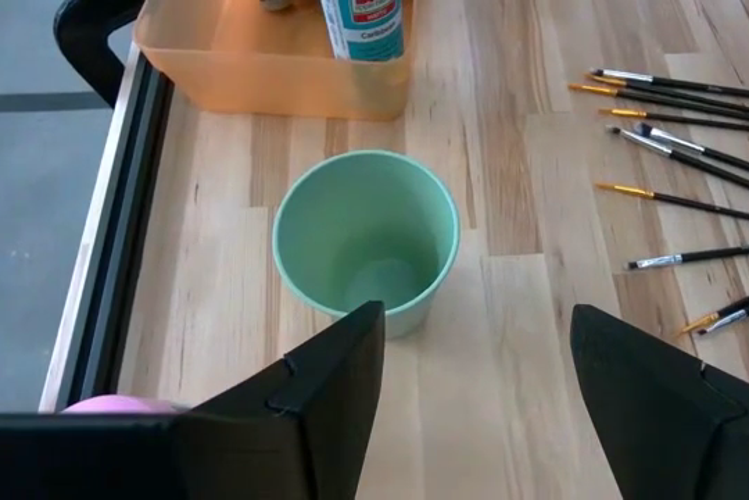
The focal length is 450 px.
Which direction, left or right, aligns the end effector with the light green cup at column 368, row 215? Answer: left
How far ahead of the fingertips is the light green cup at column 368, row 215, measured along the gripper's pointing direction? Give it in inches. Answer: 5.8 in
